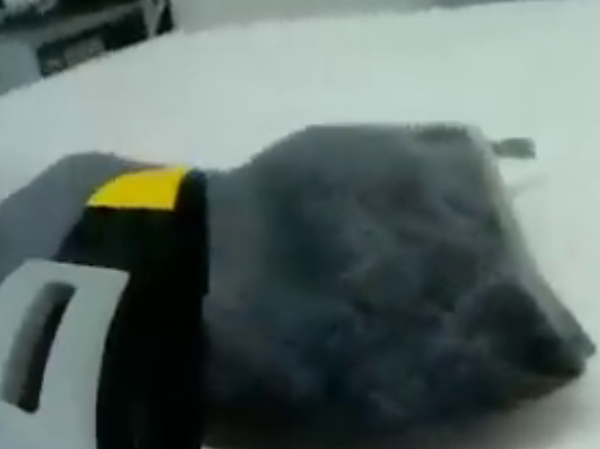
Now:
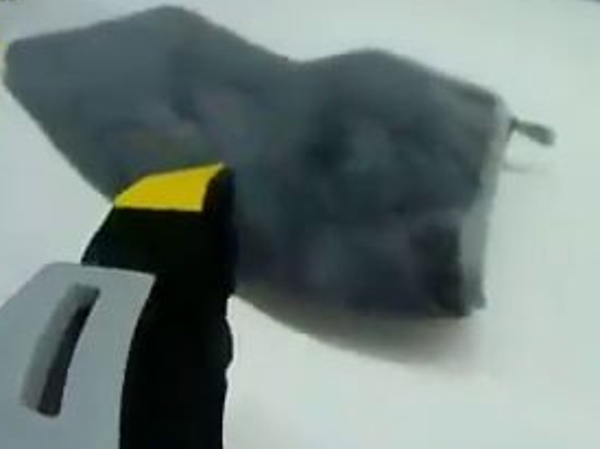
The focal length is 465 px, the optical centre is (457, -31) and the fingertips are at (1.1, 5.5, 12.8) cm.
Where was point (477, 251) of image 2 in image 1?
[550, 296]
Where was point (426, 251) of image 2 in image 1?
[497, 326]
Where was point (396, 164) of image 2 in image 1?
[401, 245]
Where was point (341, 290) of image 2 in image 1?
[423, 414]
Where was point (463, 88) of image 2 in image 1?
[424, 131]
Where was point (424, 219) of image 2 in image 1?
[473, 292]
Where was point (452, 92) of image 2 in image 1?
[415, 140]
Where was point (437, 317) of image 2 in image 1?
[548, 390]
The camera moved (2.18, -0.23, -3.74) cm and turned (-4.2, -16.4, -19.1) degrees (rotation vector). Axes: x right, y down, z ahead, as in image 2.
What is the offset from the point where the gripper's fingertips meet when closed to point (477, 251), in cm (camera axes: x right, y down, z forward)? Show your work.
Same point in image 1: (550, 296)
Lens distortion: too large to triangulate
Depth by eye ≈ 15.8 cm
Right of the camera ≈ 0.8 cm
Down from the camera ≈ 11.1 cm
Offset = (right, down, depth) - fingertips = (0.8, 11.1, 15.8) - (1.1, 5.5, 12.8) = (-0.3, 5.6, 3.0) cm
Would closing now pinch that exact spot? no
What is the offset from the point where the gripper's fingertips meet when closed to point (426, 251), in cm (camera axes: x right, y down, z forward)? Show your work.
Same point in image 1: (497, 326)
Lens distortion: too large to triangulate
Depth by eye ≈ 15.6 cm
Right of the camera ≈ -1.2 cm
Down from the camera ≈ 11.0 cm
Offset = (right, down, depth) - fingertips = (-1.2, 11.0, 15.6) - (1.1, 5.5, 12.8) = (-2.3, 5.5, 2.8) cm
Would closing now pinch that exact spot? no
